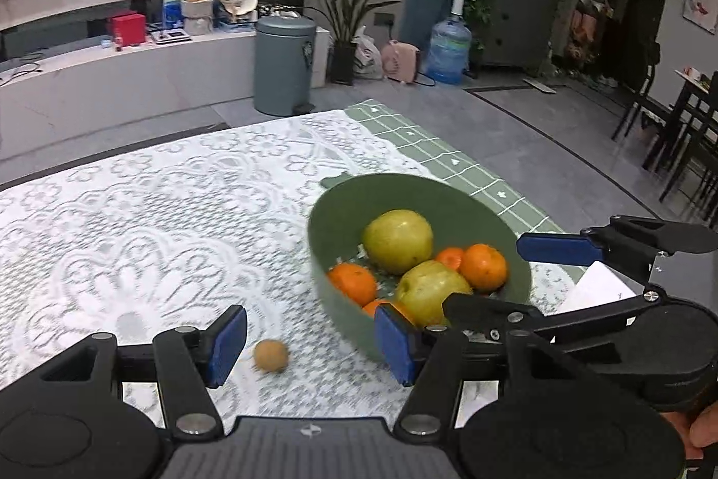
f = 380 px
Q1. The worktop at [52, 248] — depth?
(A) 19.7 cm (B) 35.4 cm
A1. B

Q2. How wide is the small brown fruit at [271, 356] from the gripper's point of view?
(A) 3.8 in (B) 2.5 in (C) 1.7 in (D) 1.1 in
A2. D

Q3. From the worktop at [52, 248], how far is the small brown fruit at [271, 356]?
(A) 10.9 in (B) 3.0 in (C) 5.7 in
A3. A

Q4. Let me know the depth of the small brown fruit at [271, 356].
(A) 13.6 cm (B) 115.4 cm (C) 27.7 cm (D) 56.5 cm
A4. C

